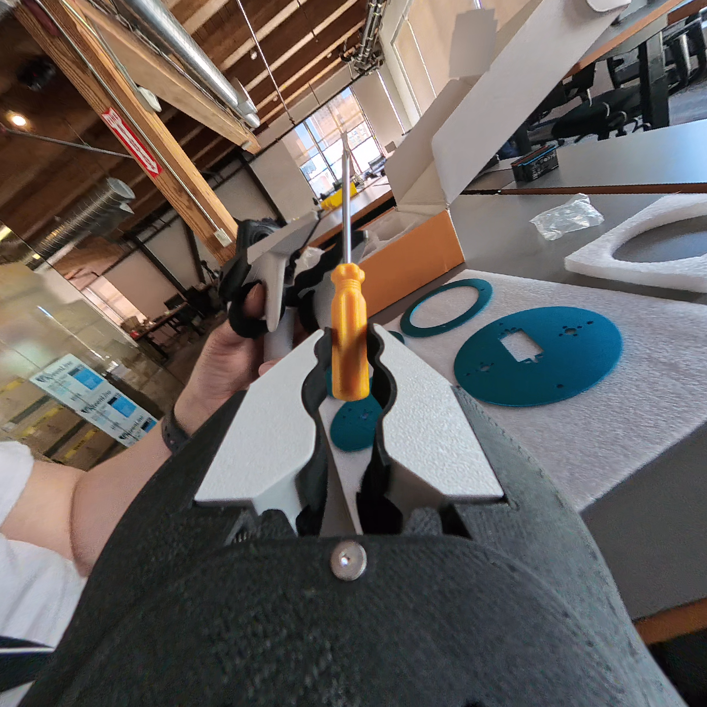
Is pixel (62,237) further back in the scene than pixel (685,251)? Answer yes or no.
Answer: Yes
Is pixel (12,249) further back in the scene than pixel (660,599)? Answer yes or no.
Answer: Yes
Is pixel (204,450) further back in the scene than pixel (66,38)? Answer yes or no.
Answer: No
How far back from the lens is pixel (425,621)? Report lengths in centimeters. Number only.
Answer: 4.3
